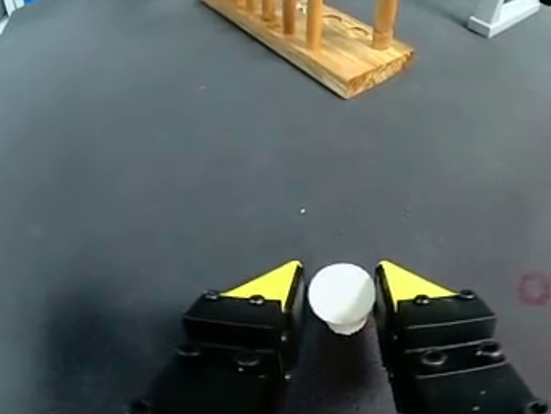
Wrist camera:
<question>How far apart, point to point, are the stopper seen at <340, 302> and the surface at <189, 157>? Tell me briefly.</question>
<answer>About 12.1 cm.</answer>
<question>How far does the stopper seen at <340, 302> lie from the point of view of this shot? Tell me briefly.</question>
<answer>Looks like 9.8 cm.</answer>
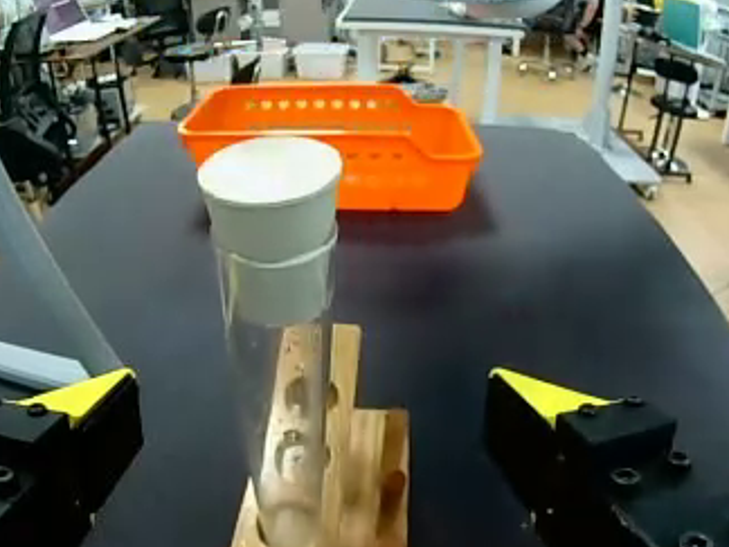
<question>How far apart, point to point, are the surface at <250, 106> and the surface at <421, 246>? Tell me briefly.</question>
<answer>About 27.3 cm.</answer>
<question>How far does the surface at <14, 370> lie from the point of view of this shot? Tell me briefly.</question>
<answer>Looks like 26.8 cm.</answer>
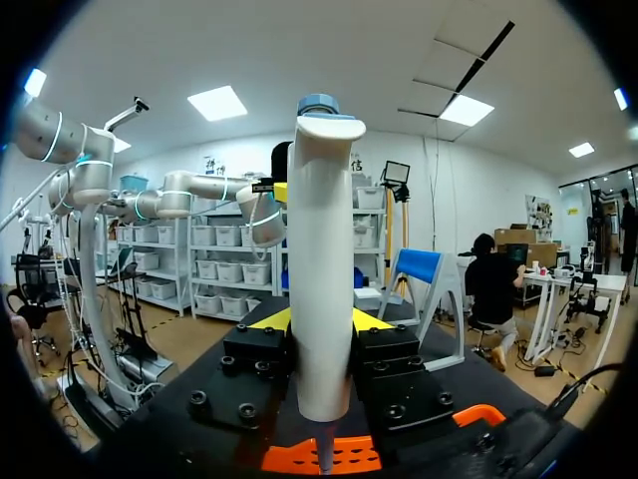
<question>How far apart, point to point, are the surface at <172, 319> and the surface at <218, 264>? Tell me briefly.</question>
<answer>About 104.0 cm.</answer>
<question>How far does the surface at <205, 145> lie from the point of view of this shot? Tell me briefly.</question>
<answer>Looks like 285.0 cm.</answer>
